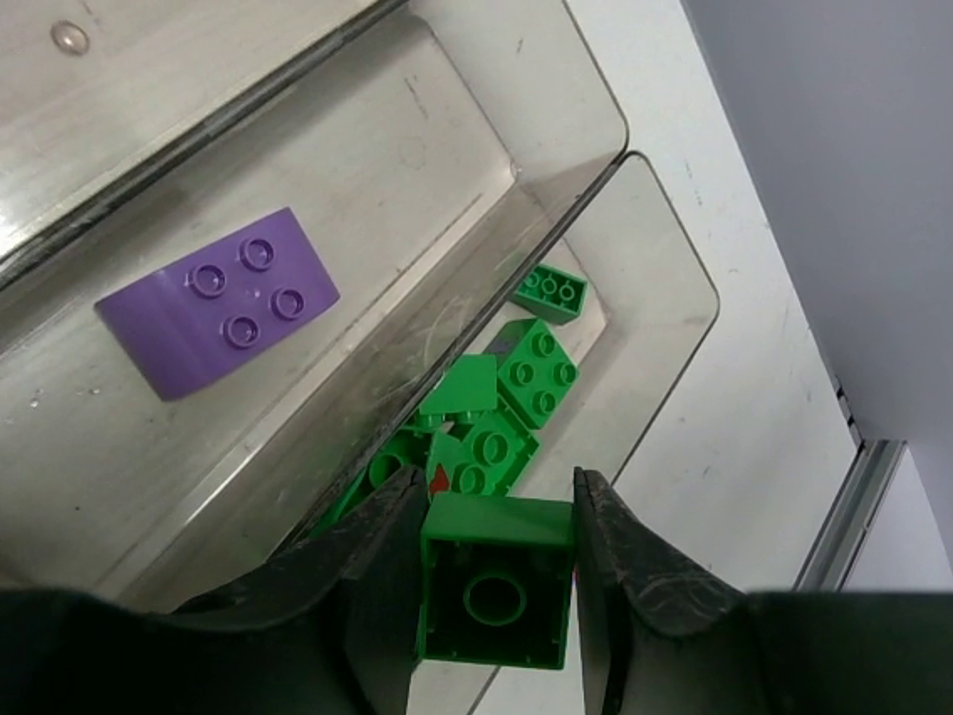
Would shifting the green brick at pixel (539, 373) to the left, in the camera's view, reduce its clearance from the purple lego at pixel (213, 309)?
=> yes
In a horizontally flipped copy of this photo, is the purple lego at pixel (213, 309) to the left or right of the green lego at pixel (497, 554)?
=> right
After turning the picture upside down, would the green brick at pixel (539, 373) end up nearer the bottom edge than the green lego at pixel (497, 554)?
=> yes
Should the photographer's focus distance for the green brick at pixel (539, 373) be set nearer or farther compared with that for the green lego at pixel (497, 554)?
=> farther
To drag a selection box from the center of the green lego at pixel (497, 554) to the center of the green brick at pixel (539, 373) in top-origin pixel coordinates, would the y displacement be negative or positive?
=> negative
